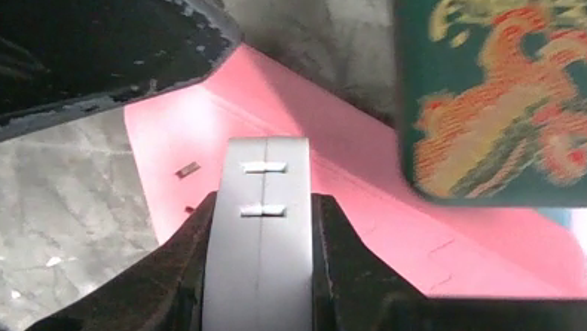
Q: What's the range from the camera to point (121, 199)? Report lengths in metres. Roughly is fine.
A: The z-distance from the camera to point (121, 199) is 0.20 metres.
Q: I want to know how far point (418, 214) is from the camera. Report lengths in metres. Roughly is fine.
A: The range from the camera to point (418, 214) is 0.16 metres.
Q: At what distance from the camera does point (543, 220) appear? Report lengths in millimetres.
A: Along the camera's viewing axis, point (543, 220) is 172 millimetres out.
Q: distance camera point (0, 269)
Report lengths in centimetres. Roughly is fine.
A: The distance from the camera to point (0, 269) is 21 centimetres.
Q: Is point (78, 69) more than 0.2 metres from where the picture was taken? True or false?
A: false
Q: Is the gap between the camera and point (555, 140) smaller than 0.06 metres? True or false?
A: false
